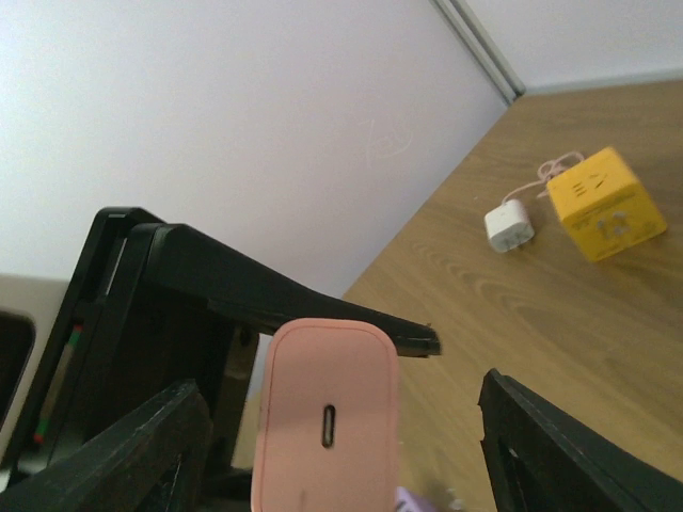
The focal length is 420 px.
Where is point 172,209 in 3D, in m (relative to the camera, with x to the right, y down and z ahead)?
(-0.249, -0.070, 0.606)

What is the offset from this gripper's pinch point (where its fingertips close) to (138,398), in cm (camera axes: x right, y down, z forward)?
(-5.4, 0.4, 1.3)

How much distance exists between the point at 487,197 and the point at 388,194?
187mm

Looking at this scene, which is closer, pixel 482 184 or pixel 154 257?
pixel 154 257

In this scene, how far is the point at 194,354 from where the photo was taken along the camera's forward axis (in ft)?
0.431

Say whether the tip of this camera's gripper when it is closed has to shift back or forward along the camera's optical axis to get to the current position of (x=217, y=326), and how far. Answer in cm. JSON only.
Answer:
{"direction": "forward", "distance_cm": 4.1}

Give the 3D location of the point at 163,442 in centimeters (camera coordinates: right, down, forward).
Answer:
(-3.4, 3.5, 7.8)

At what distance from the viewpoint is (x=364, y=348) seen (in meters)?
0.087

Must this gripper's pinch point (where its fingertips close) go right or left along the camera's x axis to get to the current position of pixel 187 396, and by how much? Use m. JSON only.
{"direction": "left", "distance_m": 0.035}

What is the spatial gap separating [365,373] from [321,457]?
0.018 m

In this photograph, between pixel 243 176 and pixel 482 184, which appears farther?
pixel 243 176

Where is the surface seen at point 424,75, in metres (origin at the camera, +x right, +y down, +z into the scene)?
(0.126, -0.284, 0.647)

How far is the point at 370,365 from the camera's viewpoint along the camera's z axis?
0.282 ft

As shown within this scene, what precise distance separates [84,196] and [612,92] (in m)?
0.687

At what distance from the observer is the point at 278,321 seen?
0.107 meters

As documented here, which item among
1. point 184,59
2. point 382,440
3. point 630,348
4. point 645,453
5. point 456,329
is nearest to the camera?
point 382,440

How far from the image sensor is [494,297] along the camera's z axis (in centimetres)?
42.0

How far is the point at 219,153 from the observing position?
601 millimetres

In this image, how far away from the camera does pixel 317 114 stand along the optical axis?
2.040 feet

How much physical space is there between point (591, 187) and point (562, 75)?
13.64 inches

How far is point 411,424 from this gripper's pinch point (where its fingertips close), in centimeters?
32.9

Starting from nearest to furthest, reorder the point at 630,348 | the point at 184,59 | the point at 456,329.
the point at 630,348
the point at 456,329
the point at 184,59

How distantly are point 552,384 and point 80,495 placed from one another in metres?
0.332

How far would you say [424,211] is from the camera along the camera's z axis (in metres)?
0.639

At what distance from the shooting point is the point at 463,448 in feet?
1.108

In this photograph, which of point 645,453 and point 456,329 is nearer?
point 645,453

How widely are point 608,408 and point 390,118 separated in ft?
1.649
